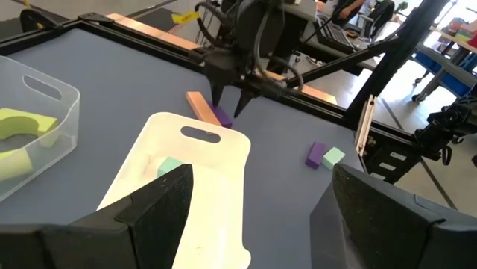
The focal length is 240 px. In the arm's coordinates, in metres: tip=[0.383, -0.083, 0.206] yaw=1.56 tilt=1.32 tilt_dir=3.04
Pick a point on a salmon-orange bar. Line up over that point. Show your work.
Salmon-orange bar: at (204, 113)
Going straight down, the gripper lands: below the picture
Gap right in the picture ≈ -0.025 m
Gap up in the picture ≈ 0.331 m
Picture right, in the arm's axes = (cos(yaw), sin(yaw)) = (cos(1.56), sin(1.56)) = (0.011, 1.000)
Picture up, in the arm's axes = (-sin(yaw), cos(yaw)) = (-1.000, 0.011)
Move = gap right × picture right + gap up × picture up = -0.025 × (0.011, 1.000) + 0.331 × (-1.000, 0.011) = (-0.331, -0.021) m
Goal = tip + move = (0.383, -0.083) + (-0.331, -0.021) = (0.052, -0.104) m
Distance to move = √((-0.331)² + (-0.021)²) = 0.332 m
Lined up to begin with (within 0.02 m)? 0.332 ≥ 0.02, so no
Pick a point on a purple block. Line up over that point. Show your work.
Purple block: at (317, 150)
Going straight down, the gripper lands: below the picture
Gap right in the picture ≈ 0.214 m
Gap up in the picture ≈ 0.307 m
Picture right, in the arm's axes = (cos(yaw), sin(yaw)) = (cos(1.56), sin(1.56)) = (0.011, 1.000)
Picture up, in the arm's axes = (-sin(yaw), cos(yaw)) = (-1.000, 0.011)
Move = gap right × picture right + gap up × picture up = 0.214 × (0.011, 1.000) + 0.307 × (-1.000, 0.011) = (-0.305, 0.217) m
Goal = tip + move = (0.383, -0.083) + (-0.305, 0.217) = (0.078, 0.134) m
Distance to move = √((-0.305)² + 0.217²) = 0.374 m
Lined up to begin with (within 0.02 m)? 0.374 ≥ 0.02, so no
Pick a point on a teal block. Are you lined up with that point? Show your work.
Teal block: at (333, 156)
Going straight down, the gripper lands: below the picture
Gap right in the picture ≈ 0.250 m
Gap up in the picture ≈ 0.301 m
Picture right, in the arm's axes = (cos(yaw), sin(yaw)) = (cos(1.56), sin(1.56)) = (0.011, 1.000)
Picture up, in the arm's axes = (-sin(yaw), cos(yaw)) = (-1.000, 0.011)
Move = gap right × picture right + gap up × picture up = 0.250 × (0.011, 1.000) + 0.301 × (-1.000, 0.011) = (-0.298, 0.253) m
Goal = tip + move = (0.383, -0.083) + (-0.298, 0.253) = (0.085, 0.170) m
Distance to move = √((-0.298)² + 0.253²) = 0.391 m
Lined up (within 0.02 m)? 0.391 ≥ 0.02, so no
